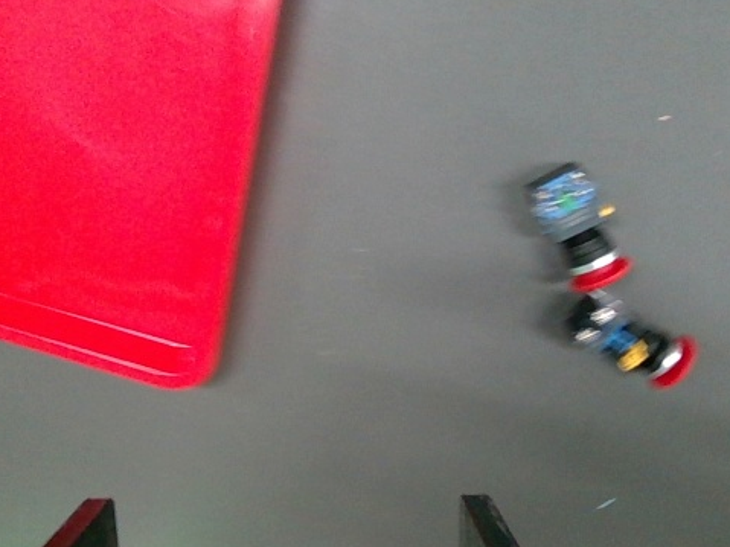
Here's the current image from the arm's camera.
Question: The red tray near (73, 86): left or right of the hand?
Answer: I'd say left.

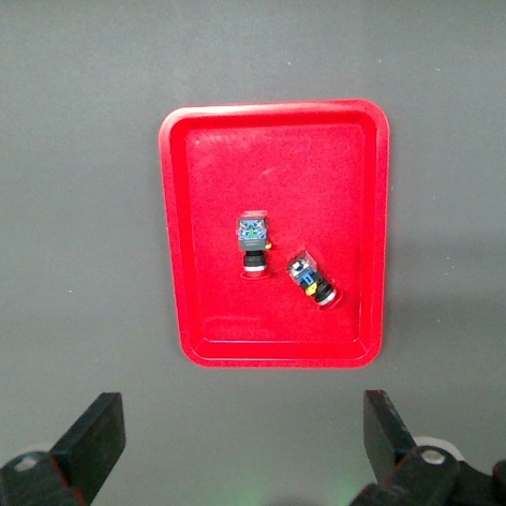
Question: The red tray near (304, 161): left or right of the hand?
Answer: I'd say right.

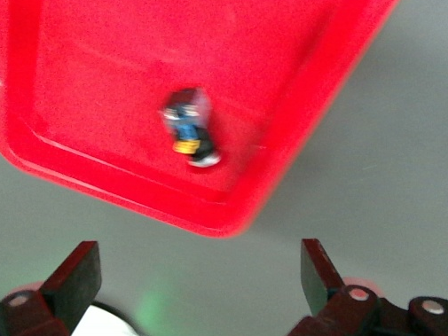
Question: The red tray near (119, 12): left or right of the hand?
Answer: I'd say left.

